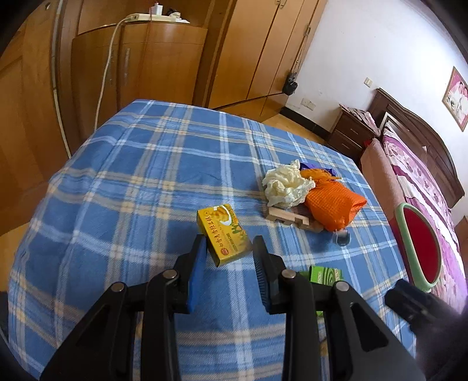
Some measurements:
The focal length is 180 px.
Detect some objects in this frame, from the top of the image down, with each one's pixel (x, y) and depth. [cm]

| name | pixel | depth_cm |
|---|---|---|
| wooden nightstand | [349, 134] | 146.8 |
| crumpled white paper | [286, 188] | 17.9 |
| orange mesh bag | [333, 205] | 18.1 |
| wooden block | [273, 214] | 19.0 |
| green box | [322, 275] | 14.7 |

